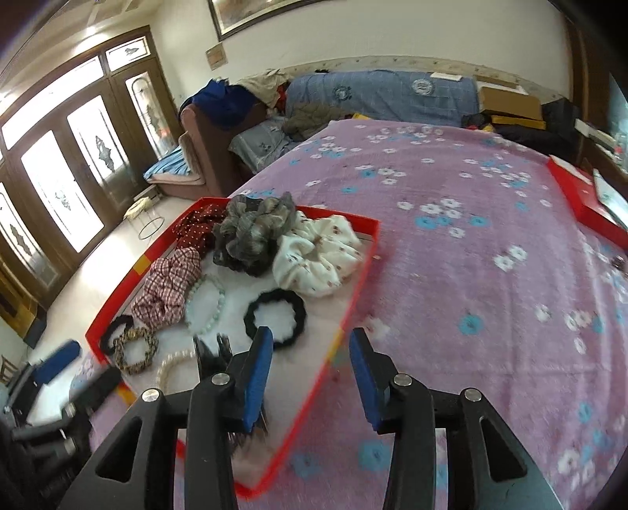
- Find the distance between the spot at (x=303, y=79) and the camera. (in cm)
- That's 146.0 cm.
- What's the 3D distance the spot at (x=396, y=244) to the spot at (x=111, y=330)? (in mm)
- The distance is about 350 mm.
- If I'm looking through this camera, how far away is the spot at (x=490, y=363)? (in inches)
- Its depth is about 5.6 in.
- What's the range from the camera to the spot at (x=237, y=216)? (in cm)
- About 24.2 cm from the camera.
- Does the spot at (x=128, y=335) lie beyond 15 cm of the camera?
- Yes.
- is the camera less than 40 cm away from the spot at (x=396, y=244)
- Yes.
